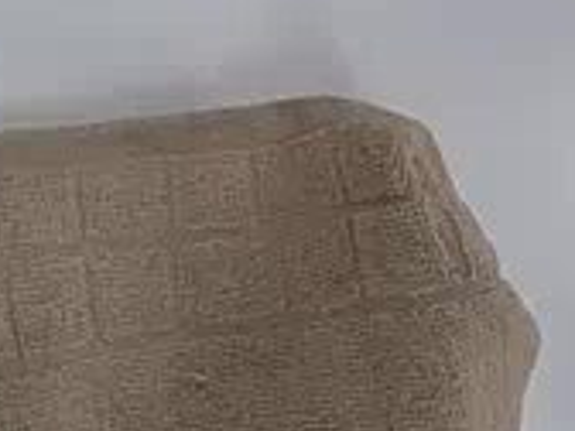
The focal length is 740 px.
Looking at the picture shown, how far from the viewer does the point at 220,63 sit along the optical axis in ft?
0.908

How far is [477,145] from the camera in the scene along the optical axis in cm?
36.0

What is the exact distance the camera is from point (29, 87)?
239 millimetres

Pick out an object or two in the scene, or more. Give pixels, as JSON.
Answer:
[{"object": "towel", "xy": [227, 395]}]

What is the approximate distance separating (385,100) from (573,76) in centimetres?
14.2

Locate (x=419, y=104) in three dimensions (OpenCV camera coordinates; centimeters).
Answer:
(5.7, -4.9, 33.6)

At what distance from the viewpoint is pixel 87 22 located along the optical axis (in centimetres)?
25.0

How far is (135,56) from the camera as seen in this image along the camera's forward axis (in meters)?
0.261

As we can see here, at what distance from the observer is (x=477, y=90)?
362 millimetres

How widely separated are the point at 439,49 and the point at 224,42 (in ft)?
0.379

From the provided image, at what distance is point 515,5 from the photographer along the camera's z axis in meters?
0.383

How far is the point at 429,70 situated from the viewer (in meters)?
0.341

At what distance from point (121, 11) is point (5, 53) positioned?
45 millimetres

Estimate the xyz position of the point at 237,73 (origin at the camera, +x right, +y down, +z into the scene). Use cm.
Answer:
(-2.0, -5.4, 28.1)
